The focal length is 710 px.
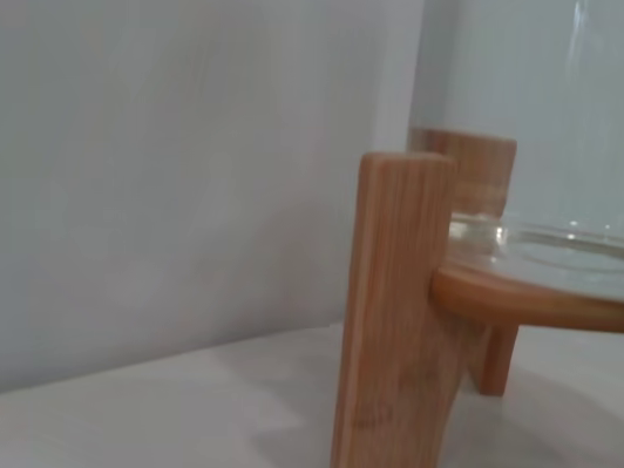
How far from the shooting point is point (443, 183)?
0.250m

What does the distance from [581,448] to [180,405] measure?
19.9cm

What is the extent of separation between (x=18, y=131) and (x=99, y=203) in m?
0.054

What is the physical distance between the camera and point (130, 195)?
15.12 inches

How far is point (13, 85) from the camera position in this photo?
1.090 ft

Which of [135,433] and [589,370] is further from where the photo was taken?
[589,370]

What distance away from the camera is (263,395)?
14.79 inches

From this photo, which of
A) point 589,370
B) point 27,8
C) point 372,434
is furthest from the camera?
point 589,370

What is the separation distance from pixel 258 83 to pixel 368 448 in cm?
23.0

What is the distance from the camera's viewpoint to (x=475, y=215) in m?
0.271

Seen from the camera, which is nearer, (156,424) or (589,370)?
(156,424)

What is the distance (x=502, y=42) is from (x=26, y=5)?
0.211m

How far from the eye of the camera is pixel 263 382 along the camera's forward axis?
38.9 centimetres

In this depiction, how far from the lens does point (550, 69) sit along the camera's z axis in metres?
0.245

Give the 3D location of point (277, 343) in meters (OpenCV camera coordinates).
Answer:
(-0.021, 0.068, 0.444)

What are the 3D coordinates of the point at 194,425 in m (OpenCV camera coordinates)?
(-0.056, 0.091, 0.340)

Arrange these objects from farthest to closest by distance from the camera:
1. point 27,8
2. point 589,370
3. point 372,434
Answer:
point 589,370, point 27,8, point 372,434

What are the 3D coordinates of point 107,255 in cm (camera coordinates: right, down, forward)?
(-10.9, 1.1, 38.4)

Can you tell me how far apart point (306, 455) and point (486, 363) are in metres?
0.119

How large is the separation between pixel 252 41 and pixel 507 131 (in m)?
0.195

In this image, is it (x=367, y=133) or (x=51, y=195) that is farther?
(x=367, y=133)

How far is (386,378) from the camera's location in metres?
0.261

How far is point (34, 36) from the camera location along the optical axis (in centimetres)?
33.2
